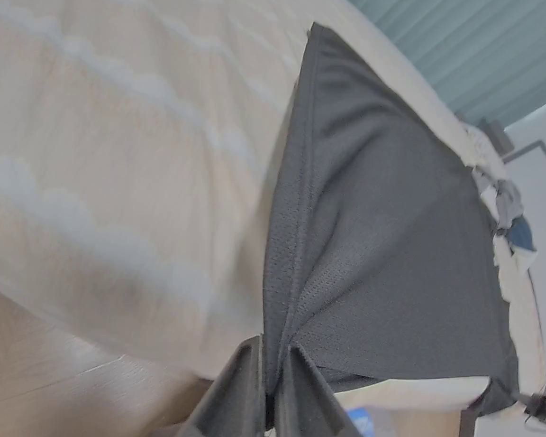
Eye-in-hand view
Query: The spot at pixel (438, 112) closer than the spot at pixel (277, 168)?
Result: No.
Query: How much more distant from the viewpoint is the spot at pixel (392, 161) than the spot at pixel (243, 391)?
Result: The spot at pixel (392, 161) is farther by 18.9 centimeters.
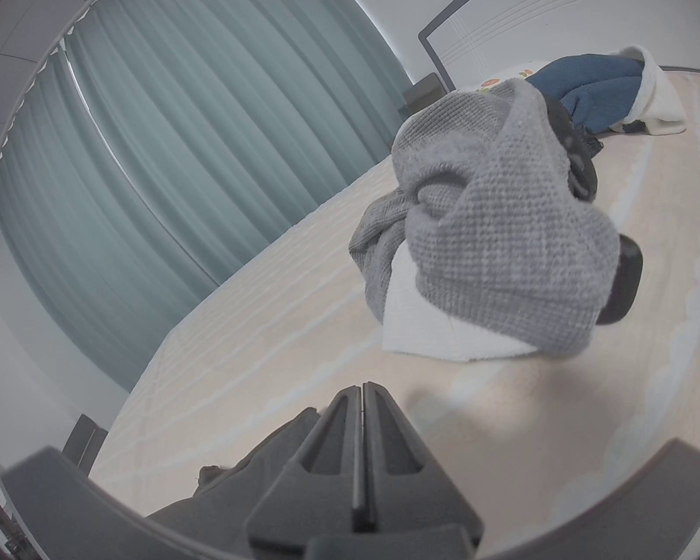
Query: The spot at pixel (184, 431) closer than the spot at pixel (257, 244)?
Result: Yes.
Query: How much more distant from the viewpoint is the spot at pixel (182, 181) than the spot at pixel (406, 330)?
Result: The spot at pixel (182, 181) is farther by 89.1 centimeters.
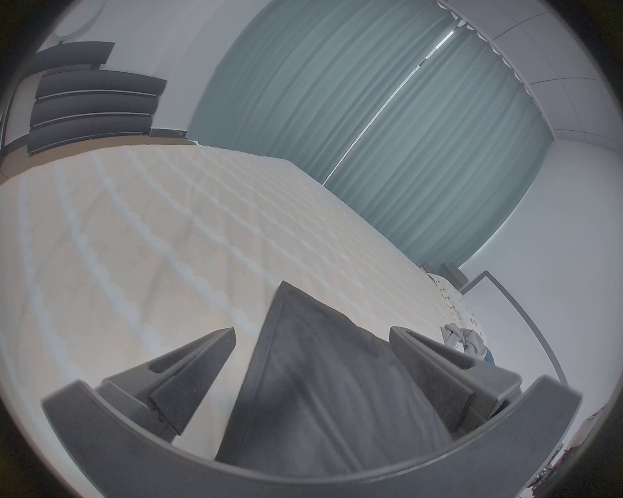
Query: The spot at pixel (251, 376) closer than the spot at pixel (180, 198)?
Result: Yes.
Query: How much more distant from the viewpoint is the spot at pixel (276, 147) than the spot at pixel (185, 189)?
Result: The spot at pixel (276, 147) is farther by 107.4 centimeters.
